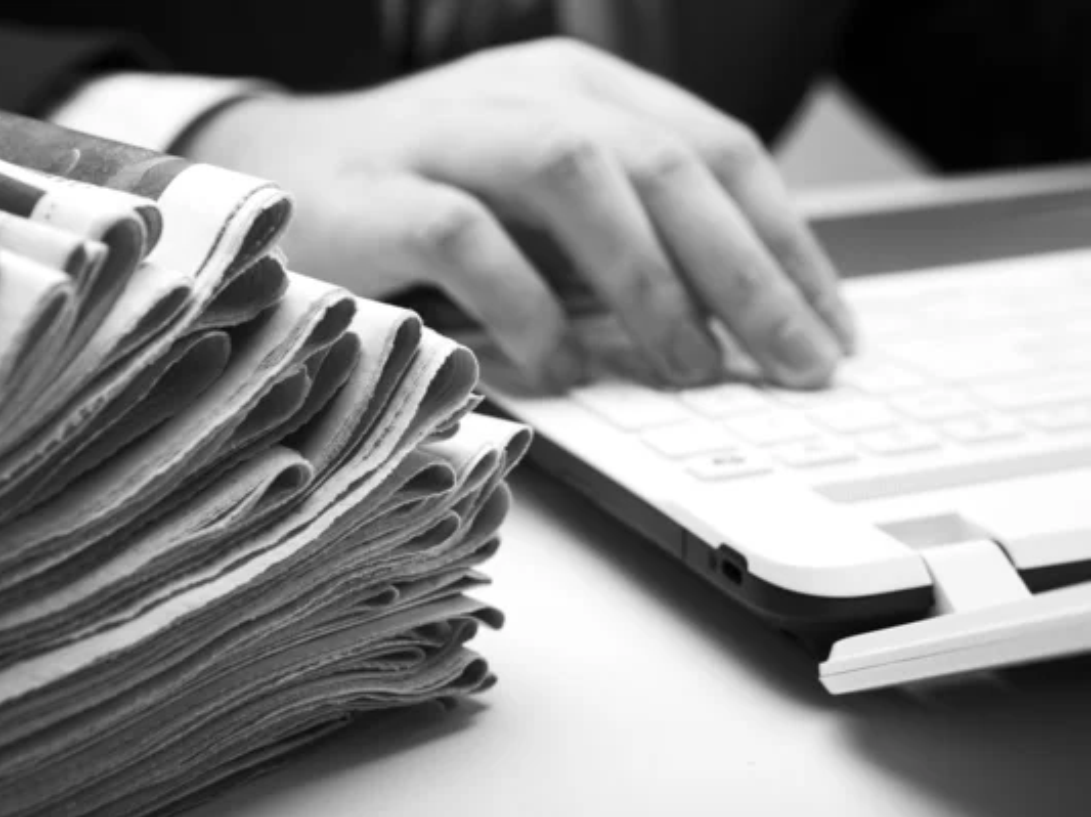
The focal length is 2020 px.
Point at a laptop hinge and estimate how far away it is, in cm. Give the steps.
Position in the image: (971, 576)
Edge pixels: (930, 570), (1026, 586)
Span in the image = sqrt((1026 - 930)**2 + (586 - 570)**2) = 97 px
Real span ~ 2.0 cm
Depth = focal length * real span / span in the image = 2020 * 2.0 / 97 = 41.6 cm
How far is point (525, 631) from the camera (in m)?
0.444
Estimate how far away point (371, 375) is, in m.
0.385
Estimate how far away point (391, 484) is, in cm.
38.9
